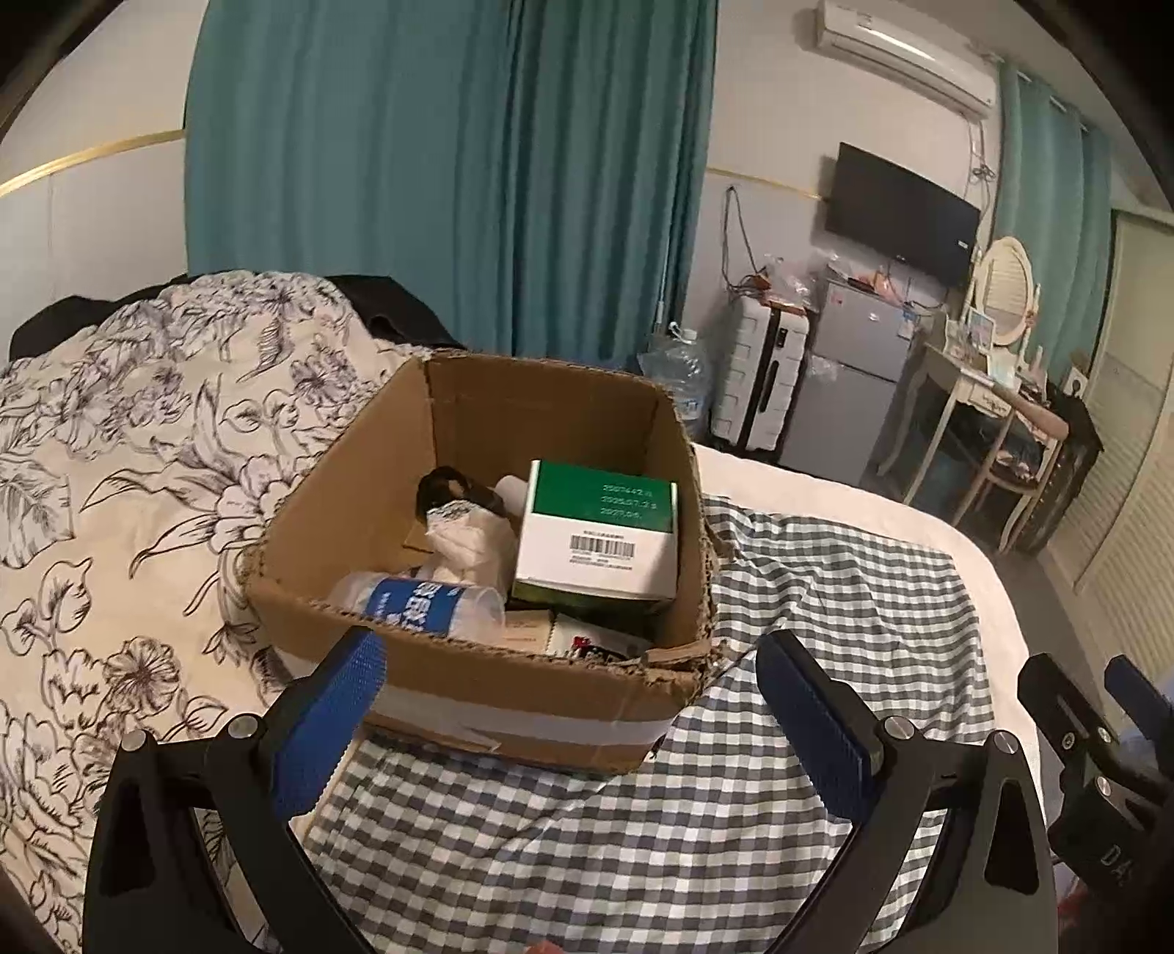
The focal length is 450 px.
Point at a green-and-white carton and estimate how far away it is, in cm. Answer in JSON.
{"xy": [596, 541], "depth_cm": 24.4}
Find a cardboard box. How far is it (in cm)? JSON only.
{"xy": [483, 415], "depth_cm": 40.2}
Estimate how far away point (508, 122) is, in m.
1.50
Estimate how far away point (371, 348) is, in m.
0.49
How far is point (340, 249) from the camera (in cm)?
106.1
